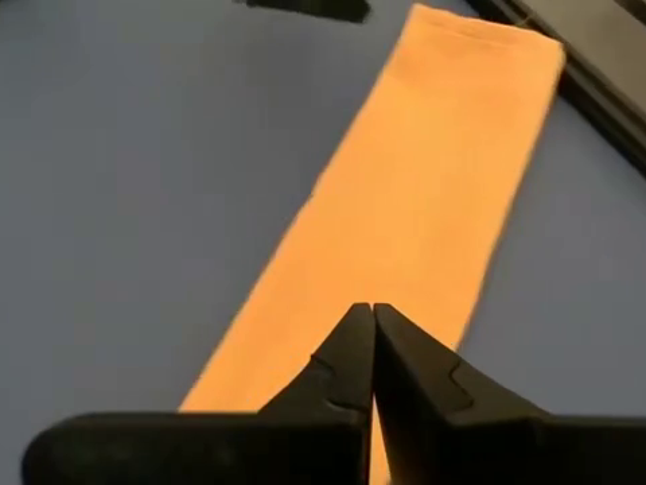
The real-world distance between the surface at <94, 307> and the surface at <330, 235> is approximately 160 millimeters.
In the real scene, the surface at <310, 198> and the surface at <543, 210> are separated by 151 millimeters, point to point.
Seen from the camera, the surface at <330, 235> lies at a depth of 278 millimeters.
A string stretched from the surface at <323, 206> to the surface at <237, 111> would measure 103 millimeters.
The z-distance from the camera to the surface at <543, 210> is 276 millimeters.
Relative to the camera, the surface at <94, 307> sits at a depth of 285 millimeters.
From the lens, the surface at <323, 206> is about 285 millimeters away.
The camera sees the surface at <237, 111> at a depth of 321 millimeters.
